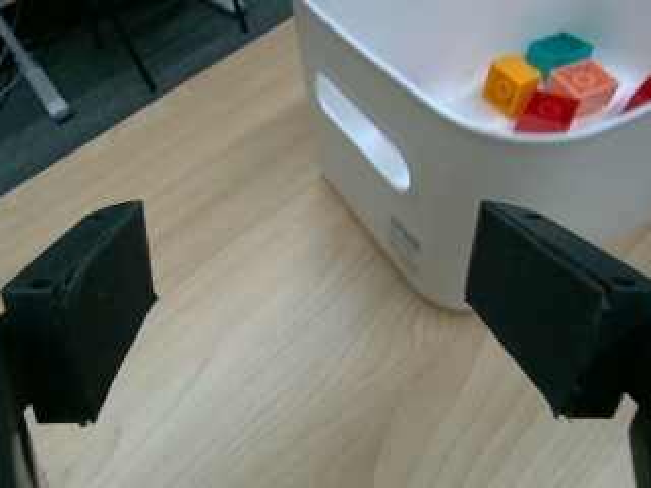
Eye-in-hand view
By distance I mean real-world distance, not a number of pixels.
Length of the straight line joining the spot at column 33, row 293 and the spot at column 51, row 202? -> 33.7 centimeters
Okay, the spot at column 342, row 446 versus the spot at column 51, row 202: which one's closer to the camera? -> the spot at column 342, row 446
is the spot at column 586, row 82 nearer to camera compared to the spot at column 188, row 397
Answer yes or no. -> no
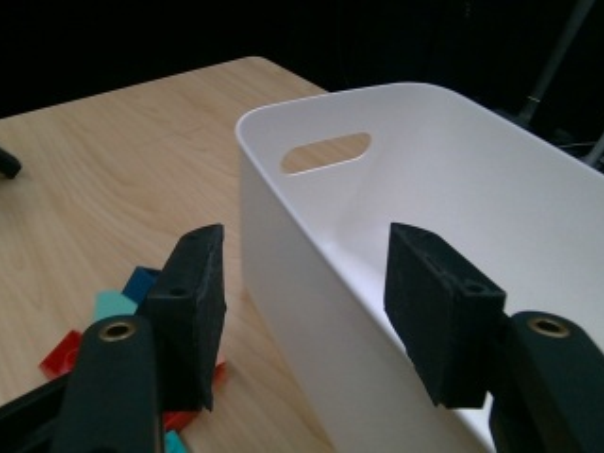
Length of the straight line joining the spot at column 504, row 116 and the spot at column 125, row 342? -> 239.4 centimeters
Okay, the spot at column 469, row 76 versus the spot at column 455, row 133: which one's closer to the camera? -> the spot at column 455, row 133
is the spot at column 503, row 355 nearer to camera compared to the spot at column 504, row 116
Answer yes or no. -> yes
